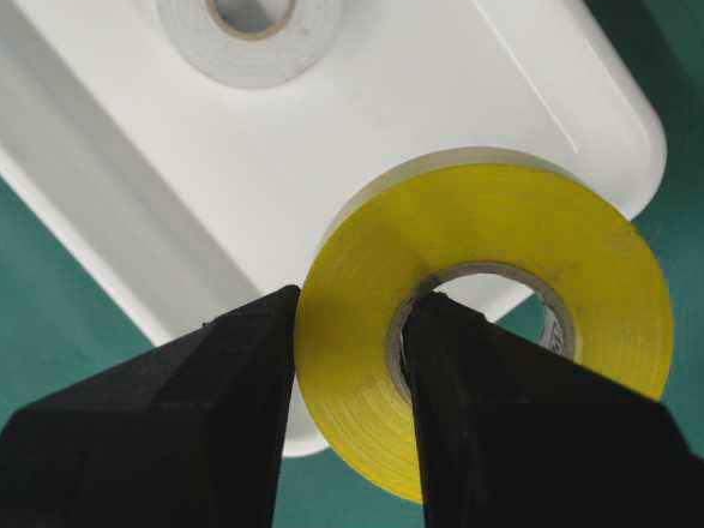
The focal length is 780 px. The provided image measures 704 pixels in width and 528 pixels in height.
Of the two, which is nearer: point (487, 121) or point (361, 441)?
point (361, 441)

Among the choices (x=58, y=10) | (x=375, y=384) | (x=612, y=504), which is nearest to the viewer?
(x=612, y=504)

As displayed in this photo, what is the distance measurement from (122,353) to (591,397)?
12.32 inches

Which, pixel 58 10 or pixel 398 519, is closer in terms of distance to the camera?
pixel 58 10

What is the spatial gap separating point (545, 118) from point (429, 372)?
0.845ft

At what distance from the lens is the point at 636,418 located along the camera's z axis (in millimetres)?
83

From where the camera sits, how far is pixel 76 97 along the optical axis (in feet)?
1.122

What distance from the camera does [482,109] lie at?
1.166 ft

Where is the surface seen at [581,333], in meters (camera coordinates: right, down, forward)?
(0.042, 0.013, 0.142)

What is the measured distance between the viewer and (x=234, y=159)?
35.3cm

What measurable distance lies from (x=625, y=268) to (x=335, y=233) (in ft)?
0.171

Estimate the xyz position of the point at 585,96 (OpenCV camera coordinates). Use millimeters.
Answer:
(100, -71, 333)

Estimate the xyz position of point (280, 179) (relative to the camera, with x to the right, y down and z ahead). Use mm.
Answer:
(-33, -39, 356)

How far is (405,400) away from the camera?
0.146 m

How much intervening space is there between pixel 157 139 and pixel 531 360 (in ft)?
0.908

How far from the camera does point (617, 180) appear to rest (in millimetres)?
339

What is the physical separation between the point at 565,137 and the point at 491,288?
0.081 m

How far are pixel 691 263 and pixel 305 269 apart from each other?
187 mm

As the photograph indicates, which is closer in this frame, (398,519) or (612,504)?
(612,504)

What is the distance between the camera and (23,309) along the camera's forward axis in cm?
36.2

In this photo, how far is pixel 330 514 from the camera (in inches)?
15.61

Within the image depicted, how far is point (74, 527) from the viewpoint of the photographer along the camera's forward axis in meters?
0.078

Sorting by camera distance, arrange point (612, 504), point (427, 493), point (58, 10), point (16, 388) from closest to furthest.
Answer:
point (612, 504), point (427, 493), point (58, 10), point (16, 388)
